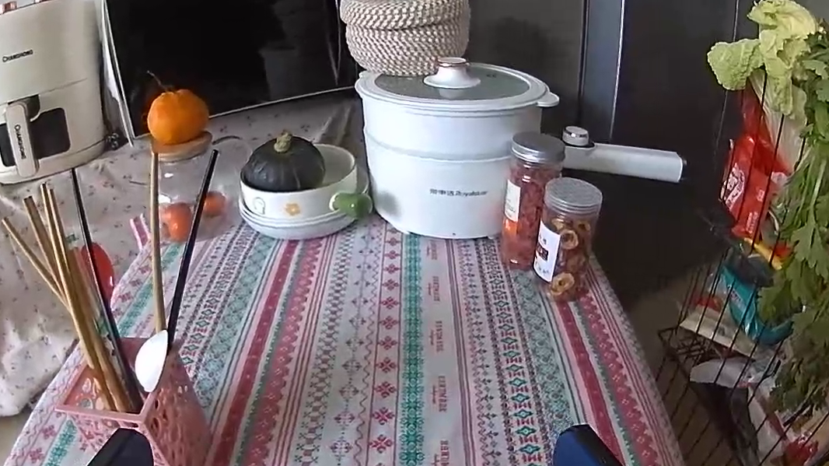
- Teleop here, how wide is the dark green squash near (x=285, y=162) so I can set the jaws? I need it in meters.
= 0.097
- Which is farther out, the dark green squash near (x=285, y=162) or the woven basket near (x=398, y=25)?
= dark green squash
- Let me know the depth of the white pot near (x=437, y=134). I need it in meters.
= 0.472
